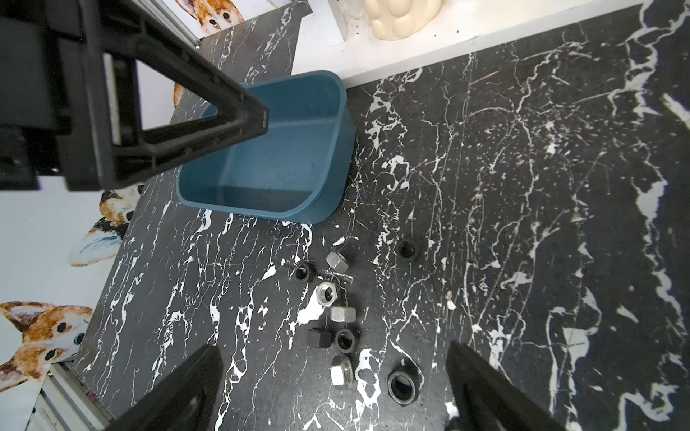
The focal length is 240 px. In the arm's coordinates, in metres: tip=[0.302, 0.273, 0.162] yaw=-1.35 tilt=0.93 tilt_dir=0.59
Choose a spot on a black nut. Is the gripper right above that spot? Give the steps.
Black nut: at (346, 338)
Where the gripper would land: (406, 337)
Gap right in the picture ≈ -0.059 m
Gap up in the picture ≈ -0.002 m
Picture right, in the arm's axes = (cos(yaw), sin(yaw)) = (cos(-1.35), sin(-1.35)) = (0.219, -0.976)
Picture up, in the arm's axes = (-sin(yaw), cos(yaw)) = (0.976, 0.219)
Move = gap right × picture right + gap up × picture up = -0.059 × (0.219, -0.976) + (-0.002) × (0.976, 0.219) = (-0.015, 0.057) m
Target = tip + move = (0.302, 0.273) + (-0.015, 0.057) = (0.287, 0.330) m
Length of the move = √((-0.015)² + 0.057²) = 0.059 m
Lined up (within 0.02 m)? 0.059 ≥ 0.02, so no
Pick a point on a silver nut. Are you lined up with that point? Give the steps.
Silver nut: at (341, 365)
Where the gripper would land: (406, 337)
Gap right in the picture ≈ -0.055 m
Gap up in the picture ≈ -0.021 m
Picture right, in the arm's axes = (cos(yaw), sin(yaw)) = (cos(-1.35), sin(-1.35)) = (0.219, -0.976)
Picture up, in the arm's axes = (-sin(yaw), cos(yaw)) = (0.976, 0.219)
Move = gap right × picture right + gap up × picture up = -0.055 × (0.219, -0.976) + (-0.021) × (0.976, 0.219) = (-0.033, 0.049) m
Target = tip + move = (0.302, 0.273) + (-0.033, 0.049) = (0.269, 0.322) m
Length of the move = √((-0.033)² + 0.049²) = 0.059 m
Lined up (within 0.02 m)? 0.059 ≥ 0.02, so no
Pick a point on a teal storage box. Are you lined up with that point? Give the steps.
Teal storage box: at (279, 177)
Where the gripper would land: (406, 337)
Gap right in the picture ≈ -0.157 m
Gap up in the picture ≈ 0.190 m
Picture right, in the arm's axes = (cos(yaw), sin(yaw)) = (cos(-1.35), sin(-1.35)) = (0.219, -0.976)
Picture up, in the arm's axes = (-sin(yaw), cos(yaw)) = (0.976, 0.219)
Move = gap right × picture right + gap up × picture up = -0.157 × (0.219, -0.976) + 0.190 × (0.976, 0.219) = (0.151, 0.195) m
Target = tip + move = (0.302, 0.273) + (0.151, 0.195) = (0.453, 0.468) m
Length of the move = √(0.151² + 0.195²) = 0.247 m
Lined up (within 0.02 m)? 0.247 ≥ 0.02, so no
